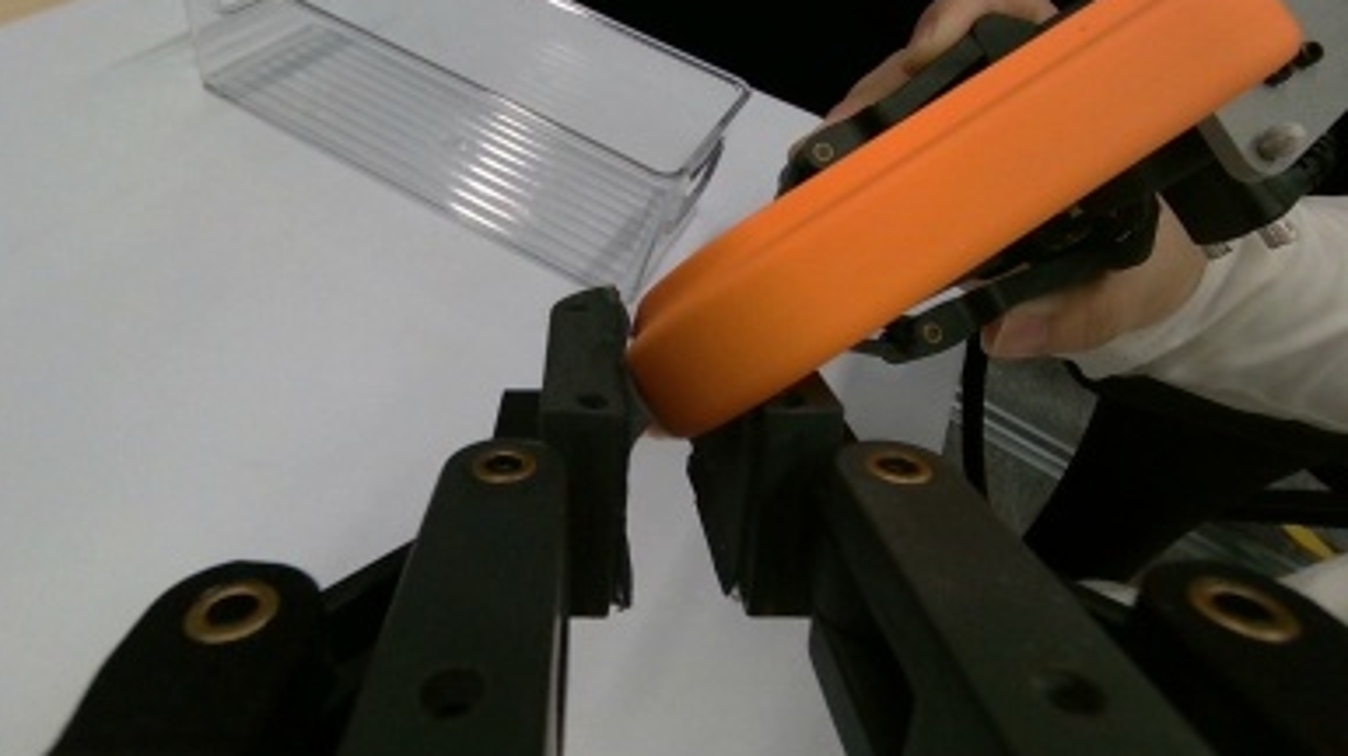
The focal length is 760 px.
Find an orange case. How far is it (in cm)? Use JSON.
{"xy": [870, 239], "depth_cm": 8.4}
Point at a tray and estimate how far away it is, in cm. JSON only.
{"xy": [530, 117], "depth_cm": 30.2}
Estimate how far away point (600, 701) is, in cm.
23.4
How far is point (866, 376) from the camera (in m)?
0.354
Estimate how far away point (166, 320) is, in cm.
29.1
